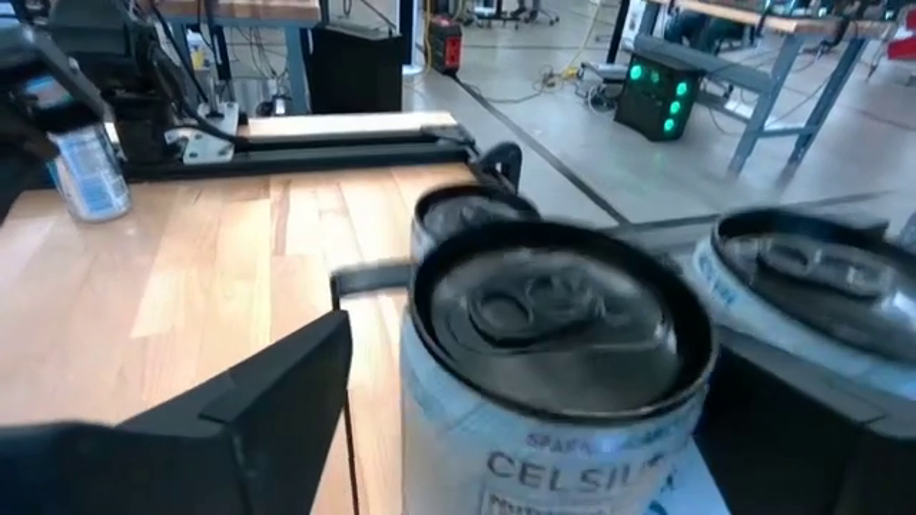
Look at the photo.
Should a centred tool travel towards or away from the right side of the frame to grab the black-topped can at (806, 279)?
Towards.
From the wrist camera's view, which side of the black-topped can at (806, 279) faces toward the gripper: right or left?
Left.
